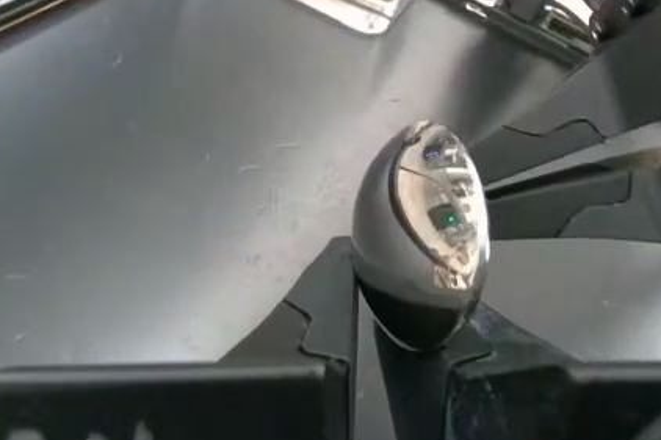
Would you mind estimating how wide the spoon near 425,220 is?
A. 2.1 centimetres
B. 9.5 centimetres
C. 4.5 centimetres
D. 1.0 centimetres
A. 2.1 centimetres
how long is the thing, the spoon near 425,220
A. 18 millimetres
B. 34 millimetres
B. 34 millimetres
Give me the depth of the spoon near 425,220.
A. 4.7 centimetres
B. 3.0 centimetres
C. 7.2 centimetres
C. 7.2 centimetres
